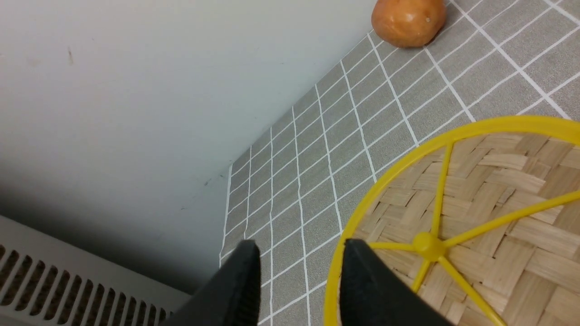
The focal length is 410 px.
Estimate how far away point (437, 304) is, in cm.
22.6
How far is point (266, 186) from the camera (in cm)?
51.5
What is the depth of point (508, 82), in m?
0.307
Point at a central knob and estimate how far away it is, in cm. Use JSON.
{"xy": [427, 245], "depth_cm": 23.5}
